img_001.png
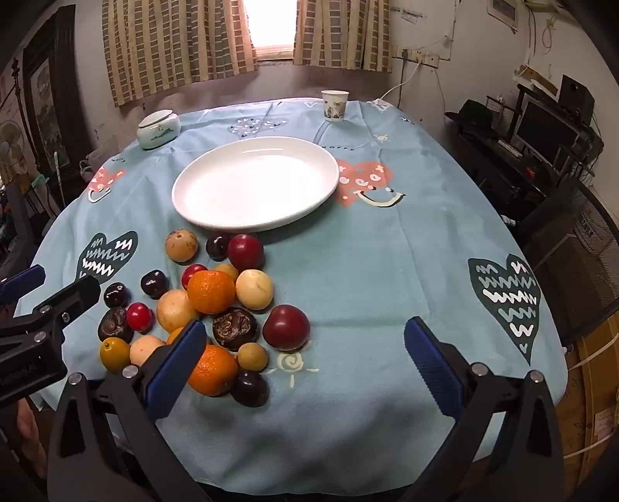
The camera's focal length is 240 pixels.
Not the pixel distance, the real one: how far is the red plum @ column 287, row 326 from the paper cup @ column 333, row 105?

Roughly 56.9cm.

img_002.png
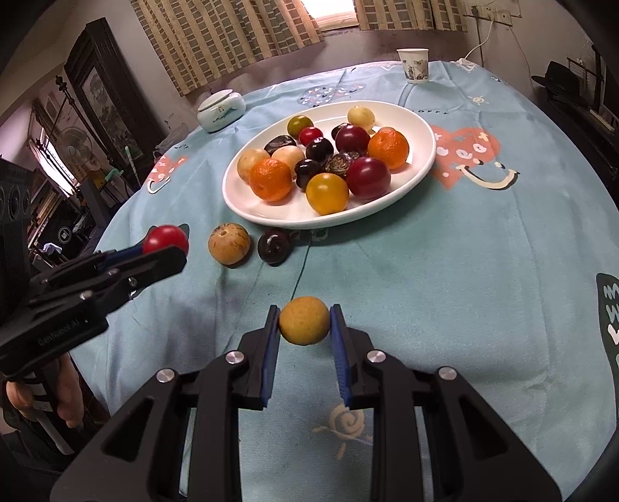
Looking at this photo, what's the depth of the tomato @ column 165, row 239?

Close to 13.3cm.

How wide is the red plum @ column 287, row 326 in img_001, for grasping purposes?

Approximately 3.8cm.

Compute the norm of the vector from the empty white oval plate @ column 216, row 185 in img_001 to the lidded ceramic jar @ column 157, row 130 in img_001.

Somewhere around 35.7cm.

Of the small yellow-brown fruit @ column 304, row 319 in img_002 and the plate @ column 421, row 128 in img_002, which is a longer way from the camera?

I'd go with the plate.

